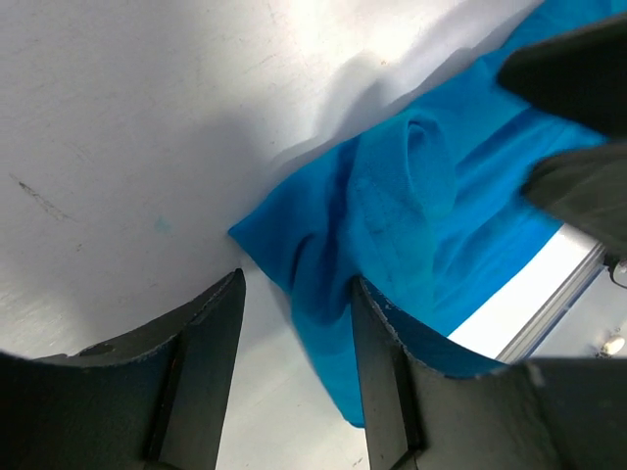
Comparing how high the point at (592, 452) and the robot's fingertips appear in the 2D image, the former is lower.
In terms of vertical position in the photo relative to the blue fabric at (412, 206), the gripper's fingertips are further down.
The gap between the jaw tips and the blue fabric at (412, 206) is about 5.5 centimeters.
